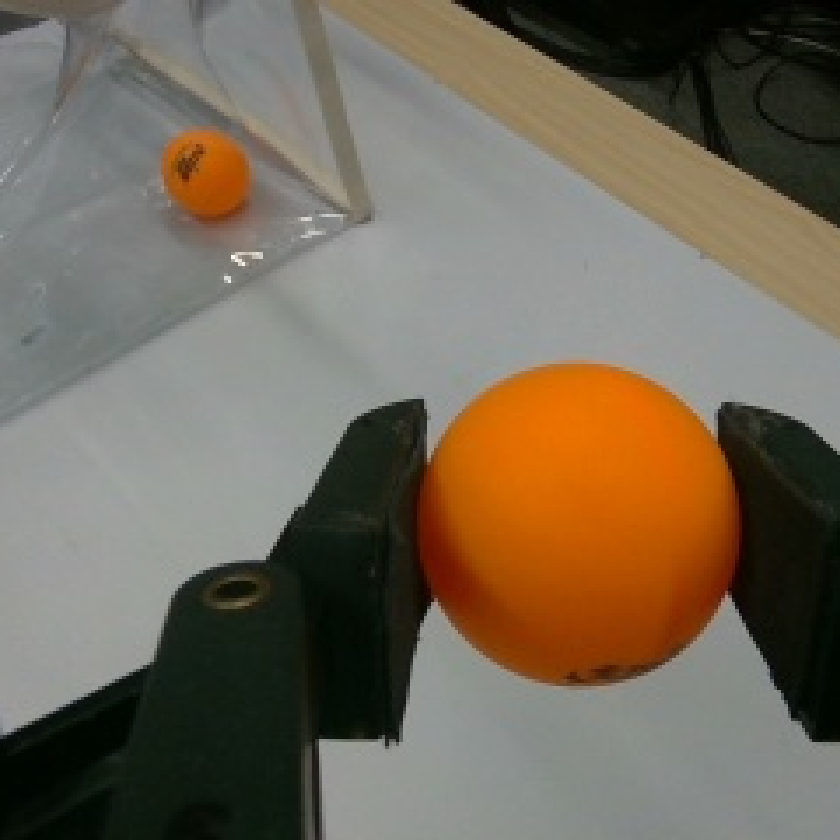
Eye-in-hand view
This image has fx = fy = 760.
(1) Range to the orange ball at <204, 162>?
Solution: 34.9 centimeters
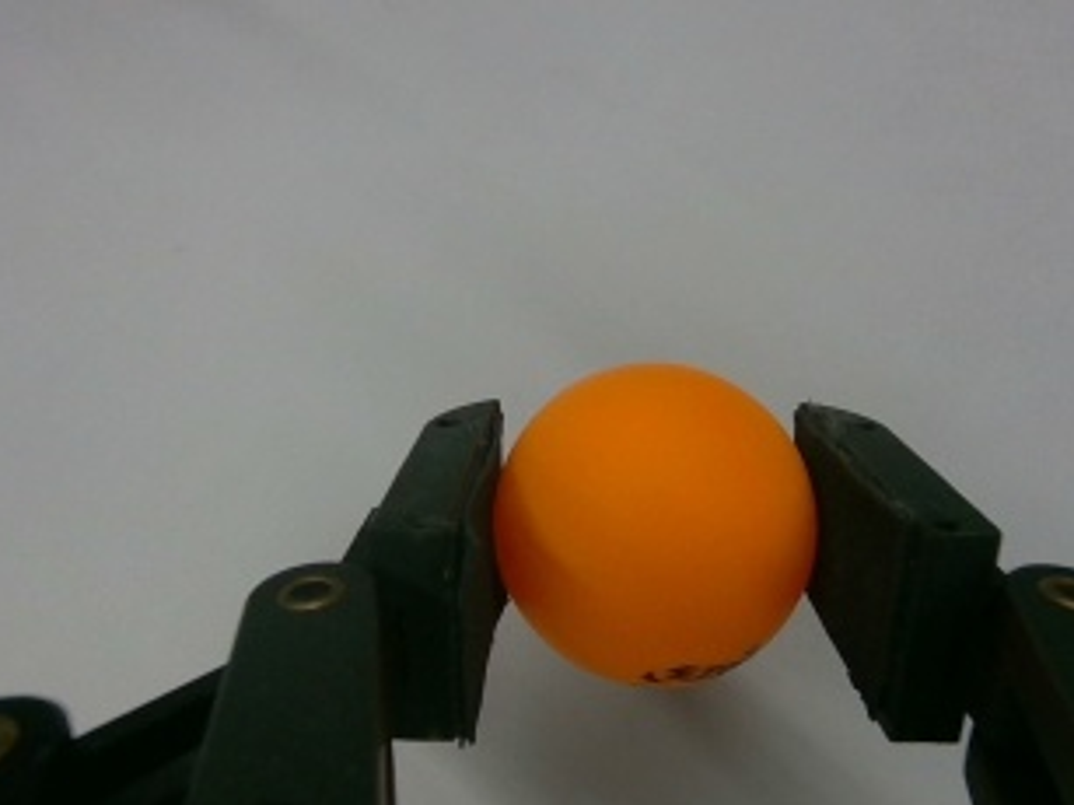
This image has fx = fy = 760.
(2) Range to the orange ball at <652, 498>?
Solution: 7.5 centimeters
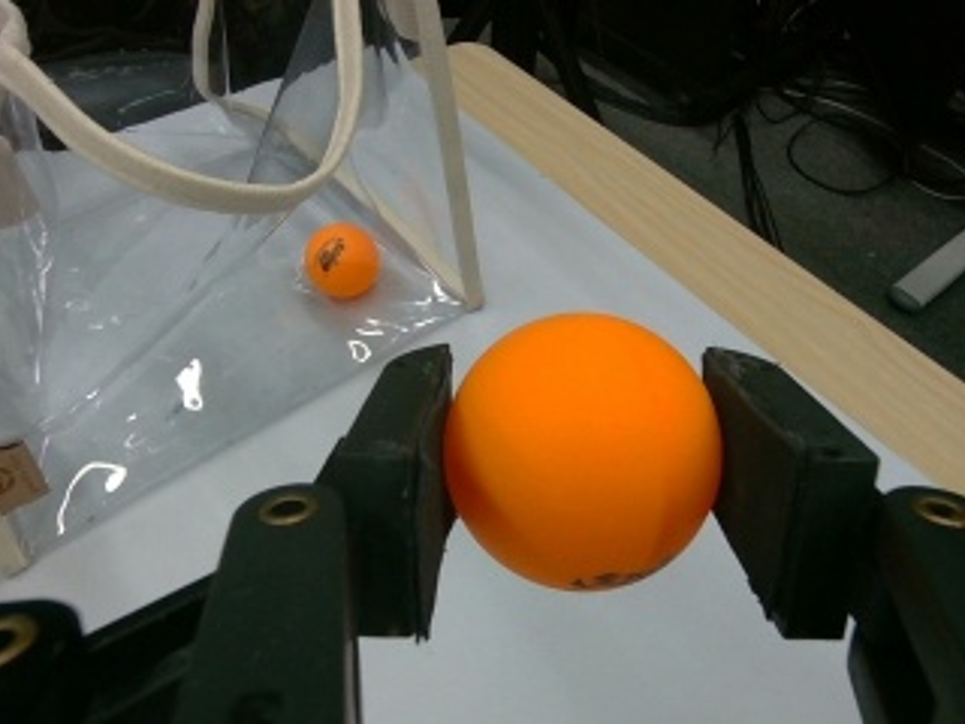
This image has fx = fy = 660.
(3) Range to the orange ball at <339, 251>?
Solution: 34.0 centimeters
